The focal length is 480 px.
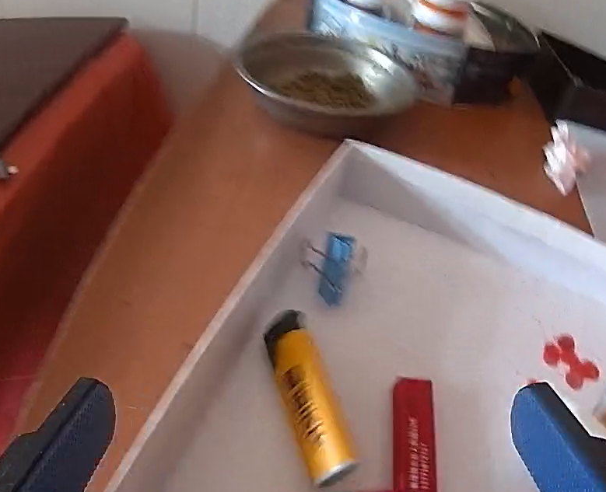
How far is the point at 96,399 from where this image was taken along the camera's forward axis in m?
0.09

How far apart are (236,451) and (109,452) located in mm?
55

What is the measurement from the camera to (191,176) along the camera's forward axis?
305mm

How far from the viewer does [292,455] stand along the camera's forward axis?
0.19 meters

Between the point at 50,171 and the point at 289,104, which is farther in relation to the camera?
the point at 50,171

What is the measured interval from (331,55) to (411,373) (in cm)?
30.7

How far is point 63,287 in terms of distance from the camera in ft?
1.75

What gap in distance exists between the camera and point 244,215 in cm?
28.7

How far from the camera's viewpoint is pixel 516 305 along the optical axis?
0.27 m

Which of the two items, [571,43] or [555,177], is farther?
[571,43]

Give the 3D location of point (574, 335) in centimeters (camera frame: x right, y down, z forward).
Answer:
(16.7, 5.4, 25.9)

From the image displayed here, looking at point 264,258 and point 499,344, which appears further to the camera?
point 499,344

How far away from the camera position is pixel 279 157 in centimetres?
33.2

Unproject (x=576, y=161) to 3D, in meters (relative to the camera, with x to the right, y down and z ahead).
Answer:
(0.252, -0.080, 0.388)

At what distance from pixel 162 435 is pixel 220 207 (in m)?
0.16

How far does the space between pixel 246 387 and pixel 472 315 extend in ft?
0.44

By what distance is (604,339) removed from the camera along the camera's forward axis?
259 millimetres
